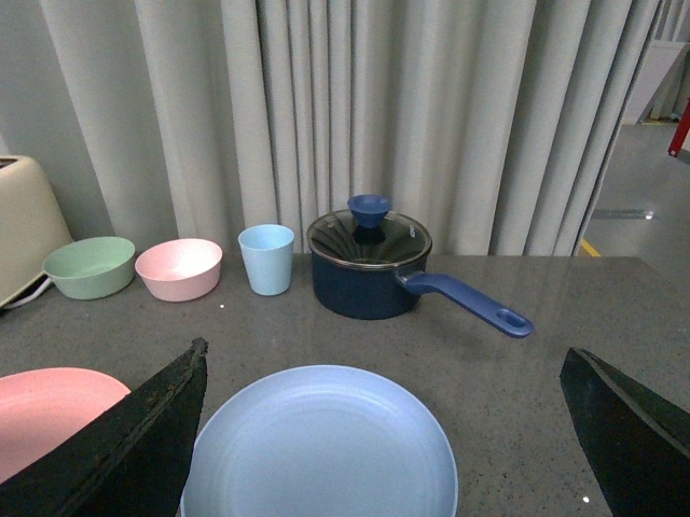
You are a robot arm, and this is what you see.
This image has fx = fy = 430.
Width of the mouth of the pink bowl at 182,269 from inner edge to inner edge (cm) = 11.6
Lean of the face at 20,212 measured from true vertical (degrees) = 3
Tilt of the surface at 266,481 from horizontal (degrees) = 3
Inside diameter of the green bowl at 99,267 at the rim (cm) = 11.4
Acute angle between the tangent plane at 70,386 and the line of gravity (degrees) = 46
